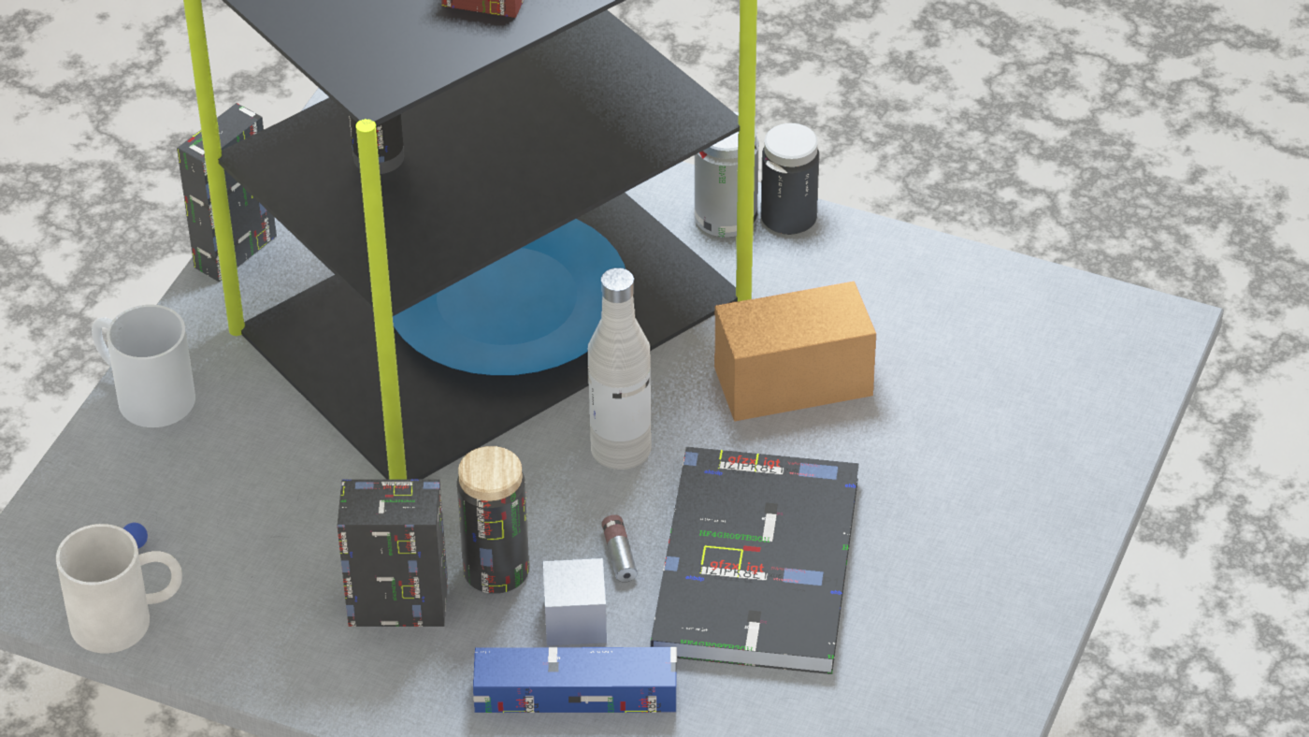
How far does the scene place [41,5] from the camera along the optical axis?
4.94 m

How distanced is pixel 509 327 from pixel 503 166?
231 mm

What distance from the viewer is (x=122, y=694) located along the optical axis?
13.191 ft

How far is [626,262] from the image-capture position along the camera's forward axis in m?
3.49

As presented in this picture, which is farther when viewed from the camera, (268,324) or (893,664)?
(268,324)

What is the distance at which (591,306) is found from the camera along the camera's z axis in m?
3.43

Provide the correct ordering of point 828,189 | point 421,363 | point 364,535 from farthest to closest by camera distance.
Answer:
point 828,189
point 421,363
point 364,535

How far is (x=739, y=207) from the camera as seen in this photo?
335.8cm

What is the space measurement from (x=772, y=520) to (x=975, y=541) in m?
0.20

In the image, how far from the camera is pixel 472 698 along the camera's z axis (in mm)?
3086

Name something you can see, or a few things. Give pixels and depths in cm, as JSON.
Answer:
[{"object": "mug", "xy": [148, 364], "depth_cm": 327.0}, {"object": "plate", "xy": [518, 307], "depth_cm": 343.5}]

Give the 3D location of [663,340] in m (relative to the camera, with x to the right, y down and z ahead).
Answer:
(0.009, -0.028, 3.408)

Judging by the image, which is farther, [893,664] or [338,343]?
[338,343]

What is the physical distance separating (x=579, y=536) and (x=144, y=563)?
0.42 metres

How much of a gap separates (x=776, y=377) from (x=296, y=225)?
499 mm

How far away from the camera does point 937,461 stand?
3.29 meters

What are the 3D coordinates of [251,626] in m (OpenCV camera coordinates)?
(-0.381, 0.243, 3.149)

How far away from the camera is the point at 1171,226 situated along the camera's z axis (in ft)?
15.05
